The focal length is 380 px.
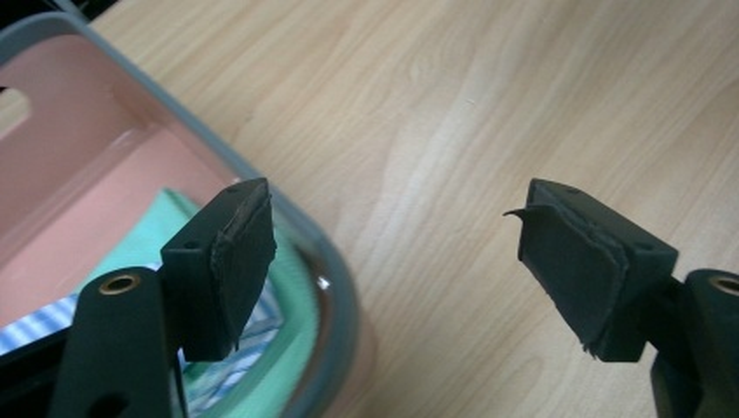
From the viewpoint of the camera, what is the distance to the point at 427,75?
25.0 centimetres

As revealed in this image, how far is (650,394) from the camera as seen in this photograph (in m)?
0.153

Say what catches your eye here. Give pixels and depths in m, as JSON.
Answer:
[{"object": "cloth", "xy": [145, 249], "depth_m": 0.206}]

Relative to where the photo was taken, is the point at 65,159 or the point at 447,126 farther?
the point at 65,159

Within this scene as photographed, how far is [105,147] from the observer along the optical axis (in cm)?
27.4

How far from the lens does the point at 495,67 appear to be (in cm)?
24.1

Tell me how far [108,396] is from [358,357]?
0.144 metres

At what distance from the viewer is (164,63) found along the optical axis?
1.032ft

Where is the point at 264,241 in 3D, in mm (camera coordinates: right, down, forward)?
(-27, 8, 96)

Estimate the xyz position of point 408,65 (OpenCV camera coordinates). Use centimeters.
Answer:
(2.7, -9.8, 25.7)

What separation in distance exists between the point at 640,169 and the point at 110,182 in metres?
0.327

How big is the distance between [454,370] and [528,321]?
41 millimetres

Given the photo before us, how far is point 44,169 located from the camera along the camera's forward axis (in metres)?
0.255

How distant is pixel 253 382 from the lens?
0.578 ft

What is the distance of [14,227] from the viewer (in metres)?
0.260

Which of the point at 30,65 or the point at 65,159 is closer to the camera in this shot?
the point at 30,65

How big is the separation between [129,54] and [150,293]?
0.351m

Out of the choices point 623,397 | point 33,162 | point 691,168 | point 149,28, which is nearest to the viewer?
point 623,397
